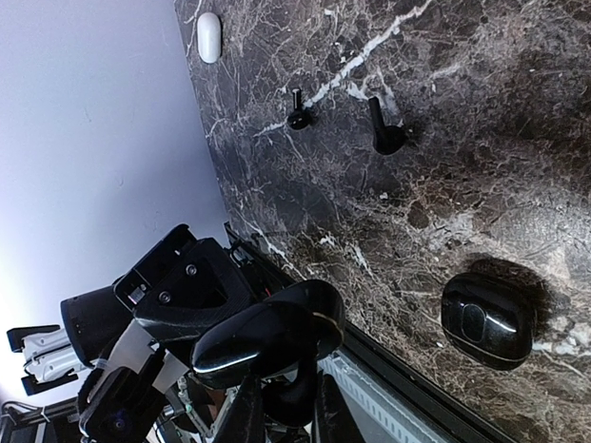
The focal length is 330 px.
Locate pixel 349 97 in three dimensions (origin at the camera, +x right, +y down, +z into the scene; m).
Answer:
(0.034, -0.077, 0.192)

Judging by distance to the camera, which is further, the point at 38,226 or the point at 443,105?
the point at 38,226

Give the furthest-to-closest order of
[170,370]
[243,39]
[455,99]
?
1. [243,39]
2. [170,370]
3. [455,99]

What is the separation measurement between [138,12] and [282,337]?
2.285 feet

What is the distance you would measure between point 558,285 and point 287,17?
24.2 cm

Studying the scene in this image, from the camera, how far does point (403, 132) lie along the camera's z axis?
16.3 cm

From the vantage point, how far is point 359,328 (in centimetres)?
28.8

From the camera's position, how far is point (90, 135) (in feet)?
1.74

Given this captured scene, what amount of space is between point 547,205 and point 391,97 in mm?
97

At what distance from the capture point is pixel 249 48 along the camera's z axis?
11.37 inches

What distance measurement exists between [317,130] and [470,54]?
0.14 m

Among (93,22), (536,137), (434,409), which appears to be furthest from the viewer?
(93,22)

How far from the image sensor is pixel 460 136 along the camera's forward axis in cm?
13.2

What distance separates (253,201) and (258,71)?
19.6cm

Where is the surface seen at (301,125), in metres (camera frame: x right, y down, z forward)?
(0.005, -0.074, 0.244)

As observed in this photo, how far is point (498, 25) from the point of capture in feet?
0.30

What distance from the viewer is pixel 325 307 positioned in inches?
4.17

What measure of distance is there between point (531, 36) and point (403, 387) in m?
0.26

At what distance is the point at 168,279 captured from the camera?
17.1 centimetres

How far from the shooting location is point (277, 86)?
0.887 ft

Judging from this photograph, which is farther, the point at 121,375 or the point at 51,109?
the point at 51,109

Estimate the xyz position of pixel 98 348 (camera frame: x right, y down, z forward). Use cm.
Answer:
(-15.3, 9.9, 20.8)

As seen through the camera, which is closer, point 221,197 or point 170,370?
point 170,370
